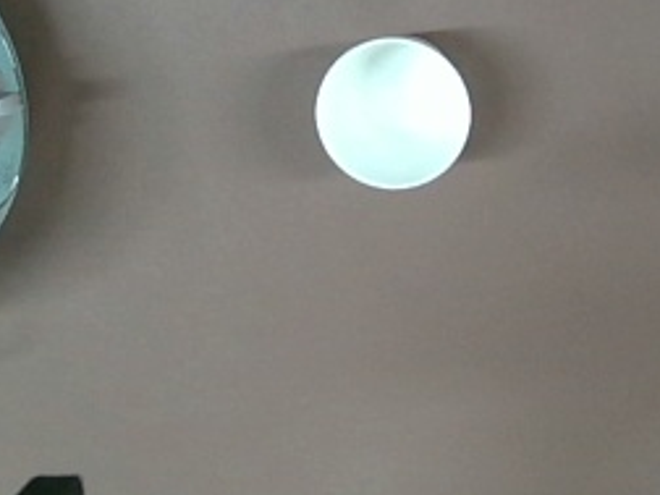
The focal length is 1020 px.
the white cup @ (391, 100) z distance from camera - 53.1 centimetres.
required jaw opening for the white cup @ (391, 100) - 8.1 centimetres.
